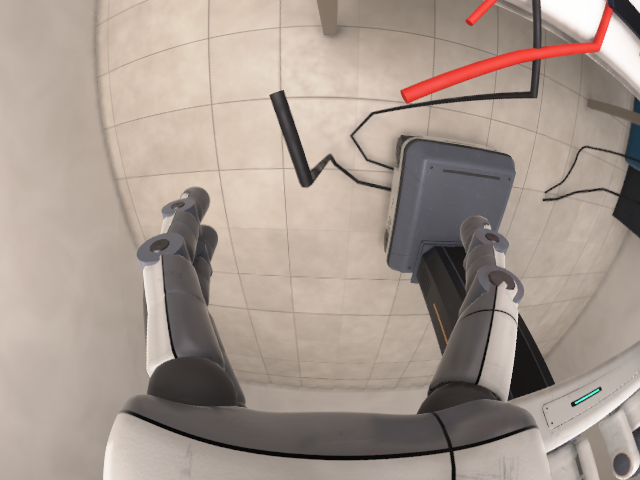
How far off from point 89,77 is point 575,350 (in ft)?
14.155

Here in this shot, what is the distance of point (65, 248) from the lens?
772 millimetres

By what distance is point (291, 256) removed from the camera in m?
1.308

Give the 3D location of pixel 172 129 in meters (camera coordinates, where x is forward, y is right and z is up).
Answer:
(0.962, -0.672, 0.504)

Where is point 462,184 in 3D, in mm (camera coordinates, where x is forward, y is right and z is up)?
(781, 493, 192)

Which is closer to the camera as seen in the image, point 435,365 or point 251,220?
point 251,220

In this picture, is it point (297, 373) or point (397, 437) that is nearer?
point (397, 437)

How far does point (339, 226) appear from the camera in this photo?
1.198m

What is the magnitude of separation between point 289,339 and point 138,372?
3.609 feet

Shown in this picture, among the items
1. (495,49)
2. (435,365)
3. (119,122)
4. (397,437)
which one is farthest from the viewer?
(435,365)

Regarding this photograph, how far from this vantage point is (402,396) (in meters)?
2.013

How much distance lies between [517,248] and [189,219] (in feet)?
5.419

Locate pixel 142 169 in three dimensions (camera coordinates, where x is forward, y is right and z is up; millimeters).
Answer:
(1067, -913, 363)

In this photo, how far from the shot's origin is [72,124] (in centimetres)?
71.3

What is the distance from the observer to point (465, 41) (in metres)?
0.695

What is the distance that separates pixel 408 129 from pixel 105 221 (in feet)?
5.144

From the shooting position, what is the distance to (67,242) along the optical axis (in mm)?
785

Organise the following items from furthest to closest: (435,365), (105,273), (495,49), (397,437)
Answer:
(435,365)
(105,273)
(495,49)
(397,437)

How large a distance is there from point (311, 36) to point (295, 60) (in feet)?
0.382

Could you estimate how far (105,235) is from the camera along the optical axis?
3.464ft

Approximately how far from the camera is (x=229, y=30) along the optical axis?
73.3cm

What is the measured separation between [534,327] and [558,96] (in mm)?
1890

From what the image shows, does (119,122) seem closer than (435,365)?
Yes
